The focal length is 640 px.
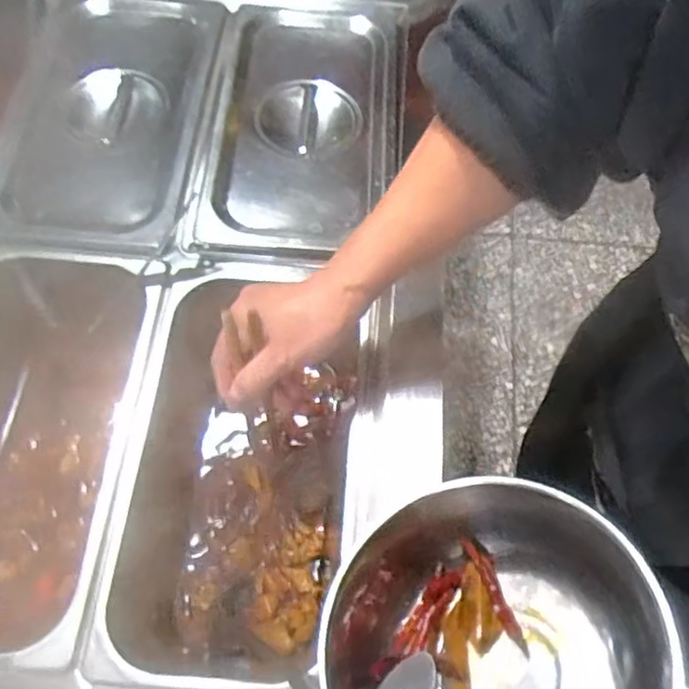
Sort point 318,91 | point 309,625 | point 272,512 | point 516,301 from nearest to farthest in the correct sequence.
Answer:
1. point 309,625
2. point 272,512
3. point 318,91
4. point 516,301

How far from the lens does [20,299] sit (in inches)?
22.28

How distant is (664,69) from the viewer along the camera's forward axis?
255 millimetres

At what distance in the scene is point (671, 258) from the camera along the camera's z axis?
0.869 ft

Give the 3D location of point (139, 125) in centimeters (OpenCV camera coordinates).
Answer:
(-19.3, -20.6, 60.9)

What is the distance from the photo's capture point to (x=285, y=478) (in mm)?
575

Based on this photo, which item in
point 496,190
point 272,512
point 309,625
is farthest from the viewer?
point 272,512

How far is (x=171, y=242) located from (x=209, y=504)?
0.236 m

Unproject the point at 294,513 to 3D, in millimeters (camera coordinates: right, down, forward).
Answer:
(-45, 151, 572)

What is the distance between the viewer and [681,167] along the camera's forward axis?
259 millimetres

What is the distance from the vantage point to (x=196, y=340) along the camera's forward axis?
0.622 metres

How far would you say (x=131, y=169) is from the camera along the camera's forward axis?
0.588 meters

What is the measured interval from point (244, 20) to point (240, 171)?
20.4 cm

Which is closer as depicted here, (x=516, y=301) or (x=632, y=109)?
(x=632, y=109)

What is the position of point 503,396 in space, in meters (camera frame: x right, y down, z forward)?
(0.341, 0.112, 1.364)

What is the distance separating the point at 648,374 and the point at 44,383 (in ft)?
1.666

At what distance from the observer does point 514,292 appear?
1429mm

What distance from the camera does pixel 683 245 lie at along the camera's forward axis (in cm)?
25.2

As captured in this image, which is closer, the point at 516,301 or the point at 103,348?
the point at 103,348

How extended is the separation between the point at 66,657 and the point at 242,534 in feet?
0.586

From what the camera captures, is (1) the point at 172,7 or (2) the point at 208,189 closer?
(2) the point at 208,189

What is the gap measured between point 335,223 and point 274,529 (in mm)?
277

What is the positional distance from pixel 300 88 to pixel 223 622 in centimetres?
51.0
